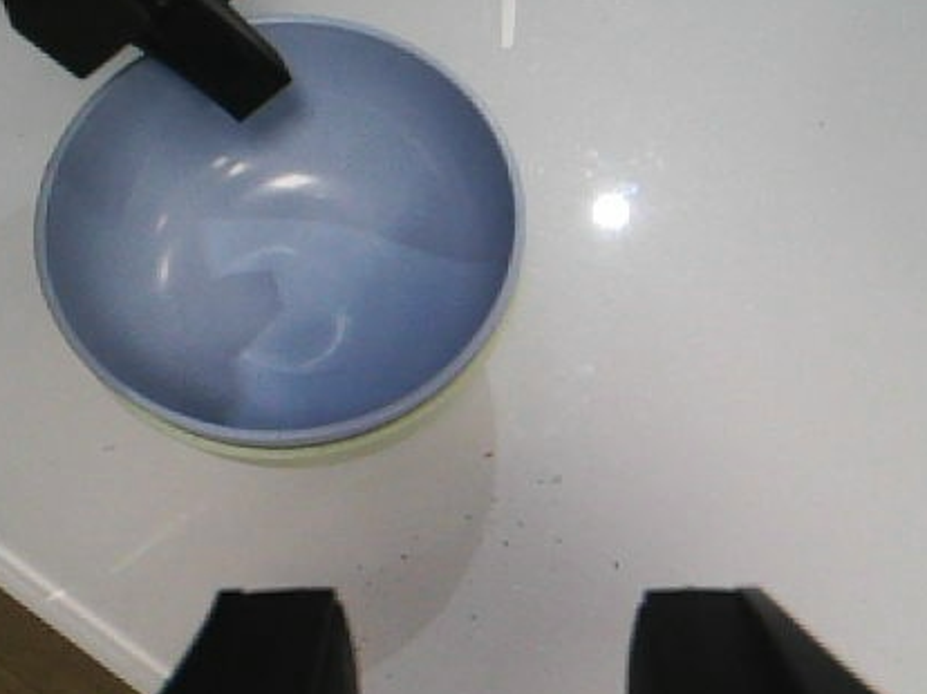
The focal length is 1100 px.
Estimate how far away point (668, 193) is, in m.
0.395
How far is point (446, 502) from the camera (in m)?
0.350
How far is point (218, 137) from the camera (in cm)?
35.0
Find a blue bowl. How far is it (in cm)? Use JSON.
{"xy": [281, 278], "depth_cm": 36.5}
